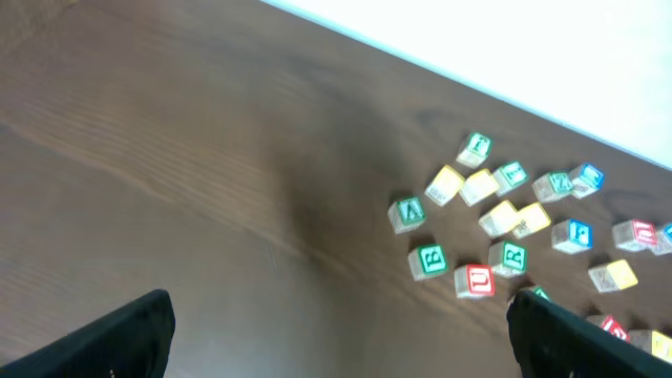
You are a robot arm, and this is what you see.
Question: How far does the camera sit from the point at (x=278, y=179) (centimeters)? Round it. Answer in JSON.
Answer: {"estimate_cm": 42}

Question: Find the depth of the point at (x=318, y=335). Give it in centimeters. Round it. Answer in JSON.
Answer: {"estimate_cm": 35}

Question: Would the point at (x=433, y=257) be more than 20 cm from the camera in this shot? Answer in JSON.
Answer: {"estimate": true}

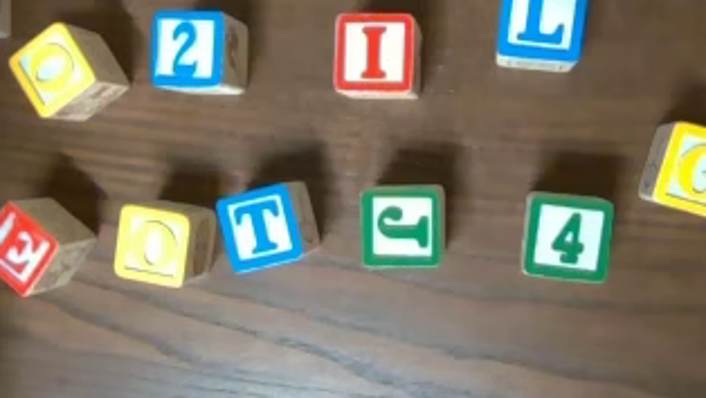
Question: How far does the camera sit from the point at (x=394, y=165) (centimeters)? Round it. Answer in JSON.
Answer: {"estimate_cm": 31}

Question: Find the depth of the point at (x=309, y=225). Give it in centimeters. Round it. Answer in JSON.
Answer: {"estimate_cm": 30}

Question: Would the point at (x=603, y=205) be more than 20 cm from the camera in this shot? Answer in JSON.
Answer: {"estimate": true}

